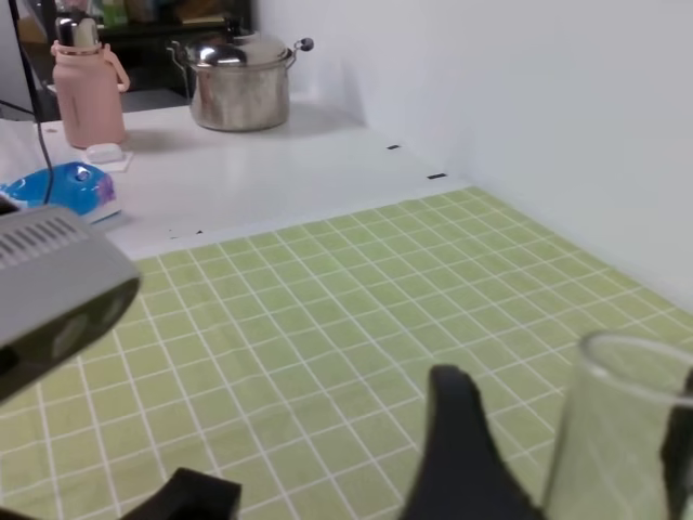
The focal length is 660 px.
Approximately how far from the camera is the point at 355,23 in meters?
1.25

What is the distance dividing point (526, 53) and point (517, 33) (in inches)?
1.25

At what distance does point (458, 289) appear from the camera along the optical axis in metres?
0.77

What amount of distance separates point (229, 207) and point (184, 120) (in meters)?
0.42

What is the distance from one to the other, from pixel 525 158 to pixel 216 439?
23.26 inches

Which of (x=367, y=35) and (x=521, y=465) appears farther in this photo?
(x=367, y=35)

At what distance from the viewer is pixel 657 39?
689 mm

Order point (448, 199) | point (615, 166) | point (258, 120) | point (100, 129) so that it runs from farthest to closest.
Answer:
point (258, 120) > point (100, 129) > point (448, 199) > point (615, 166)

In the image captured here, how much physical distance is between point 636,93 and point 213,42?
2.604ft

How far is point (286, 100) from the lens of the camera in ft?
4.29

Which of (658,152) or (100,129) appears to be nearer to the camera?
(658,152)

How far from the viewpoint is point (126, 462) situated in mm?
537

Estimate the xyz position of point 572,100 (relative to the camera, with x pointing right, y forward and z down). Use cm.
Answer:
(29.0, 81.4, -21.8)

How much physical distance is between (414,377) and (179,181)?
586mm

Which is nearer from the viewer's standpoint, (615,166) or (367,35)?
(615,166)

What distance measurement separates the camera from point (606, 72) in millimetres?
757

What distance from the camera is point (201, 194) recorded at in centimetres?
101.1

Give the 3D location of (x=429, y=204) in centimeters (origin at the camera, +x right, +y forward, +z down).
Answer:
(13.9, 97.5, -11.0)

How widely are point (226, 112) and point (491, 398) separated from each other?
0.84 meters

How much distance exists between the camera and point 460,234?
2.918ft

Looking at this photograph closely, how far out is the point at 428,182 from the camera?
105.4 centimetres

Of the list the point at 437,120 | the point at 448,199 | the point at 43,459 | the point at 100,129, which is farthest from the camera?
the point at 100,129

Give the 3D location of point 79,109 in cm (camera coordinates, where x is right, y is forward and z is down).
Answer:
(-44.3, 114.9, -29.1)
